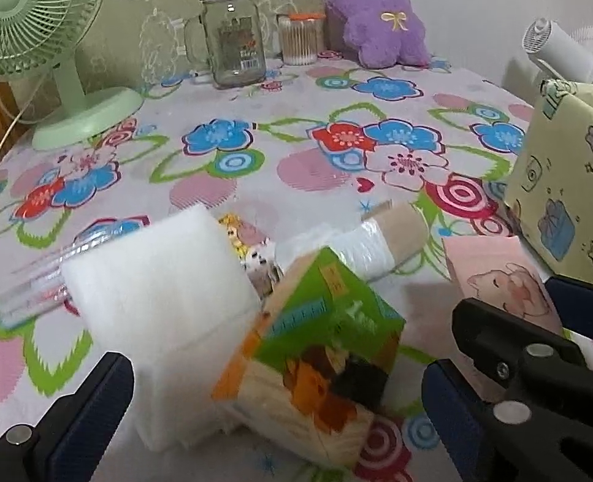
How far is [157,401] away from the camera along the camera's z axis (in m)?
0.12

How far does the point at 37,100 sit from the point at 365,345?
64.9 cm

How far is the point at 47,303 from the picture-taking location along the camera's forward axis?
19.1cm

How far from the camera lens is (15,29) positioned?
0.26m

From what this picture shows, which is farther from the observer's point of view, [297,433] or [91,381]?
[297,433]

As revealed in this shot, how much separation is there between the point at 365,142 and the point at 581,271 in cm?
20.9

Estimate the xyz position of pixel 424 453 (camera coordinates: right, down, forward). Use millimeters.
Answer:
(52, 83, 127)

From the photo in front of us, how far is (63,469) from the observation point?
2.38 inches

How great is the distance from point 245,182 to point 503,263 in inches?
7.78

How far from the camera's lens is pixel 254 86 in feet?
1.53

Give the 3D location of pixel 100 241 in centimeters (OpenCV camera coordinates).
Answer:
(-12.7, 0.0, 22.3)

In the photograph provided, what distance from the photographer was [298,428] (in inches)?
4.34

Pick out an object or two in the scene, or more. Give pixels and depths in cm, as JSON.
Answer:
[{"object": "white foam block", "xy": [161, 302], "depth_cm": 13.8}]

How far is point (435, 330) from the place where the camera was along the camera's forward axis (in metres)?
0.17

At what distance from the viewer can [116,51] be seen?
50.3 centimetres

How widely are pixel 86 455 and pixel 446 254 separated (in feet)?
0.46

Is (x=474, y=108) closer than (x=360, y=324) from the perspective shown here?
No

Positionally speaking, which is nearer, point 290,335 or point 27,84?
point 290,335
